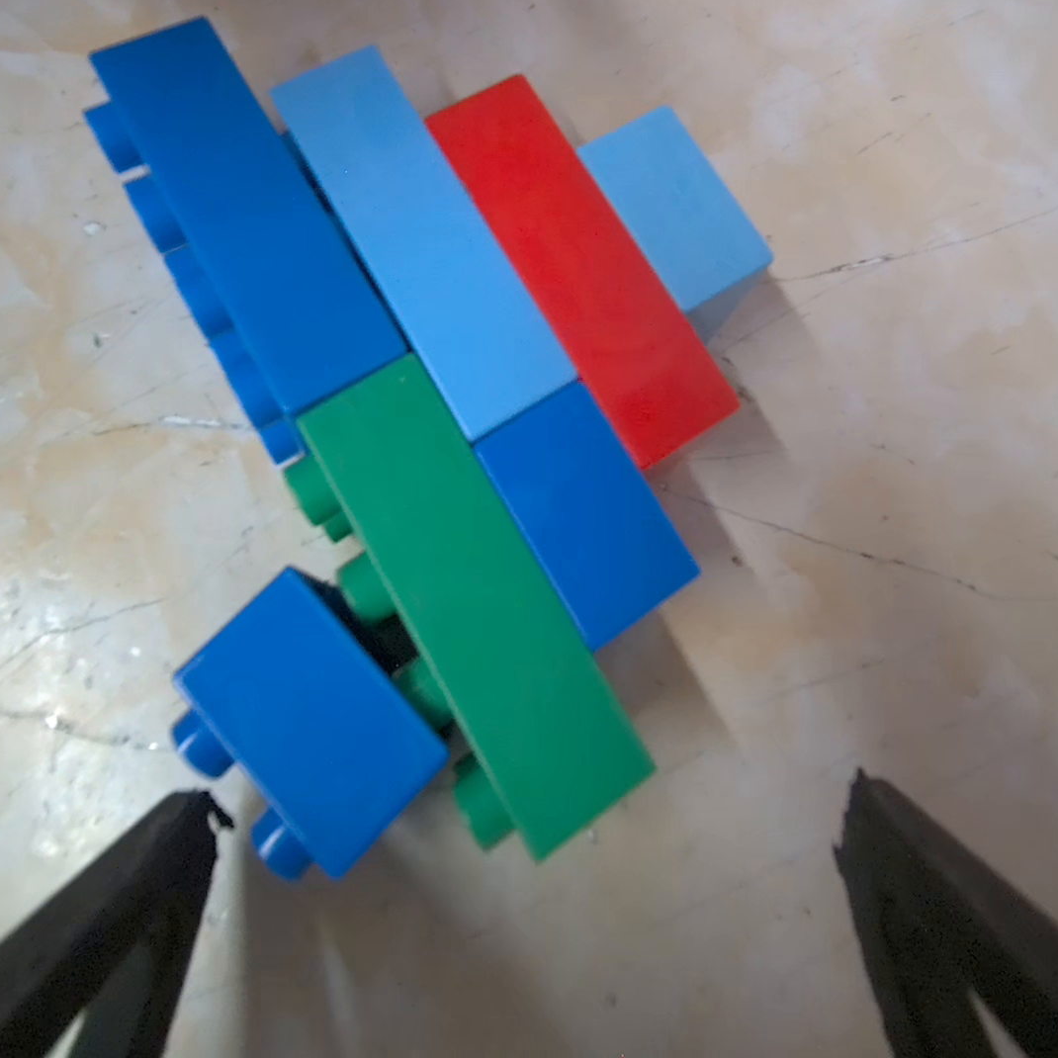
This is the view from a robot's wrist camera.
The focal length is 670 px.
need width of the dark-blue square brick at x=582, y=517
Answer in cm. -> 1.9
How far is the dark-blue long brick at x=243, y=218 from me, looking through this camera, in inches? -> 4.0
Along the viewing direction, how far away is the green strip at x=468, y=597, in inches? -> 3.6
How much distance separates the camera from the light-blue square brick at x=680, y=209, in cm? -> 11.2
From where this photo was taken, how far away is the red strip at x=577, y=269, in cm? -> 10.6
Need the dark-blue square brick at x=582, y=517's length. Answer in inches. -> 1.3
